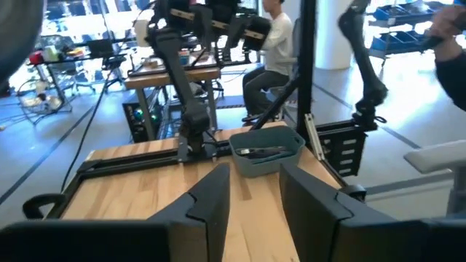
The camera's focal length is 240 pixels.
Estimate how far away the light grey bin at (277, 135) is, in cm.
70.0
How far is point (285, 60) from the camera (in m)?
2.30
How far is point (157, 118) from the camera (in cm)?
244.2
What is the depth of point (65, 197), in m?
0.64
